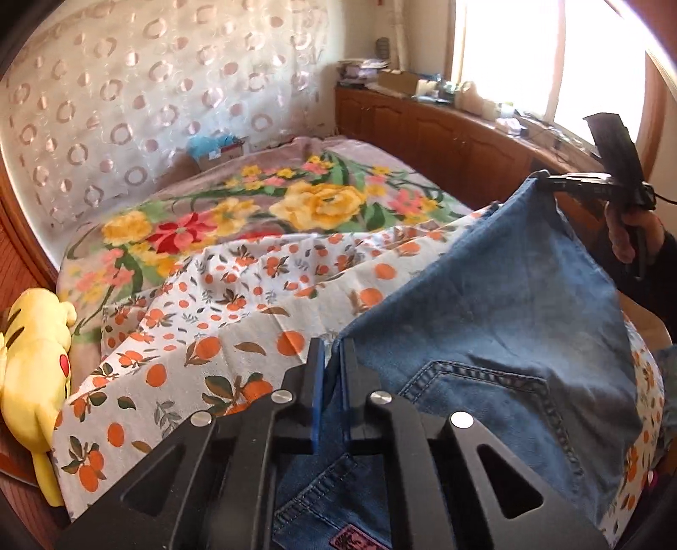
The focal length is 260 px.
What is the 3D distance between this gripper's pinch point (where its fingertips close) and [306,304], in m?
0.091

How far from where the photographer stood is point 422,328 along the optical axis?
140mm

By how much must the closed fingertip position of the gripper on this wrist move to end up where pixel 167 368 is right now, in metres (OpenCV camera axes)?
(-0.132, 0.032, 0.041)

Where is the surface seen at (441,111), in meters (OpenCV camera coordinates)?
(0.628, -0.991, 1.156)

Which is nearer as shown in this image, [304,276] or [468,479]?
[468,479]

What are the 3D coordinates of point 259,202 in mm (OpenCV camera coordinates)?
(-239, -271, 806)

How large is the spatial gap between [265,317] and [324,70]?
2.093 m

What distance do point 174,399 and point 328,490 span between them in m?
0.131

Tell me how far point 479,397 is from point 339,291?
142 millimetres

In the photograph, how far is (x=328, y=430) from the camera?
10.8 cm

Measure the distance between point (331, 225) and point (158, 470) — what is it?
721 mm

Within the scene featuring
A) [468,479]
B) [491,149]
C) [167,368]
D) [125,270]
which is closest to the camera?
[468,479]

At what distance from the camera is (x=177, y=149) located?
131.3cm

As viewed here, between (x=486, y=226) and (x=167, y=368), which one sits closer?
(x=167, y=368)

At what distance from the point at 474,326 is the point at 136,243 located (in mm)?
886

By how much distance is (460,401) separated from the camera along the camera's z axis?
4.80 inches

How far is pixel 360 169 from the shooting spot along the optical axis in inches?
39.46

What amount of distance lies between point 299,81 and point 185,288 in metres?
1.774

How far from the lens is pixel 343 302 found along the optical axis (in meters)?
0.220

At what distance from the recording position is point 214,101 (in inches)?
49.59

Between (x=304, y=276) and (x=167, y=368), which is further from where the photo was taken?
(x=304, y=276)

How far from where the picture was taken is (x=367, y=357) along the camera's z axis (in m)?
0.122

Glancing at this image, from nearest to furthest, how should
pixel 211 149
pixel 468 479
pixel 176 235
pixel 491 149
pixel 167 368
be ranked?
pixel 468 479
pixel 167 368
pixel 176 235
pixel 491 149
pixel 211 149

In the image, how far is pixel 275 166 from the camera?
3.231ft

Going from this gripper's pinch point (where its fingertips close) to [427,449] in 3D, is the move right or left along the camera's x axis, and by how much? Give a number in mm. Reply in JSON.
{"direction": "right", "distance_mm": 25}

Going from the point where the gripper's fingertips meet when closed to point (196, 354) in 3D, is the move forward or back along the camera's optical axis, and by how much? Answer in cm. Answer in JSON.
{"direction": "forward", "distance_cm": 5.2}

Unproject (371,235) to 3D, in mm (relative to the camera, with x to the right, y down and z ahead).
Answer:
(98, -121, 631)
